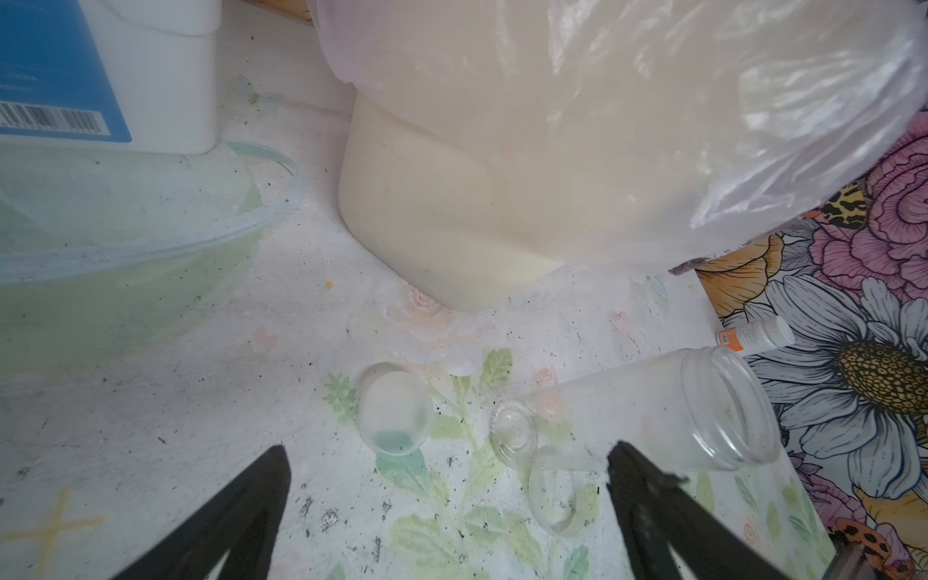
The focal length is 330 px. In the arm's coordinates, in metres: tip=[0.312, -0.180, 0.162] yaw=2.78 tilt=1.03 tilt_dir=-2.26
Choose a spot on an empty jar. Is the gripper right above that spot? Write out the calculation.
Empty jar: pixel (653, 401)
Where the gripper would land: (345, 464)
Offset right in the image ≈ 0.122 m
Offset up in the image ≈ 0.026 m
Image right, in the arm's axes = (cos(yaw), sin(yaw)) = (cos(2.78), sin(2.78)) = (-0.935, 0.354)
Image up, in the arm's axes = (-sin(yaw), cos(yaw)) = (-0.354, -0.935)
Move = offset right · image right + offset up · image up = 0.122 · (-0.935, 0.354) + 0.026 · (-0.354, -0.935) = (-0.123, 0.019) m
Goal = tip + move = (0.312, -0.180) + (-0.123, 0.019) = (0.189, -0.161) m
Length of the move = √((-0.123)² + 0.019²) = 0.124 m
Lined up (within 0.02 m)? 0.124 ≥ 0.02, so no
